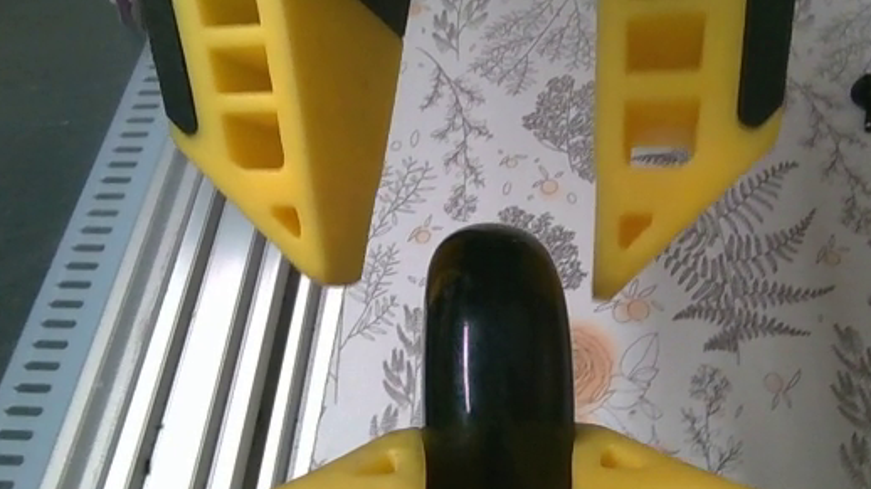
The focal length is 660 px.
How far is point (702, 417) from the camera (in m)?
0.29
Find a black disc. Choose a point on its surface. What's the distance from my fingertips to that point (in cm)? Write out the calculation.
Where the fingertips would meet: pixel (495, 464), depth ~ 9.3 cm
Black disc: pixel (498, 392), depth ~ 8.2 cm
Ahead = object depth - fingertip depth = 8.2 - 9.3 = -1.1 cm
Right of the fingertips ~ 0.0 cm
Down from the fingertips ~ -1.3 cm
Straight-line distance = sqrt(ahead**2 + right**2 + down**2) = sqrt((-1.1)**2 + 0.0**2 + (-1.3)**2) = 1.7 cm
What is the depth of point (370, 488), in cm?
7.4
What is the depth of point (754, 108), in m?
0.09
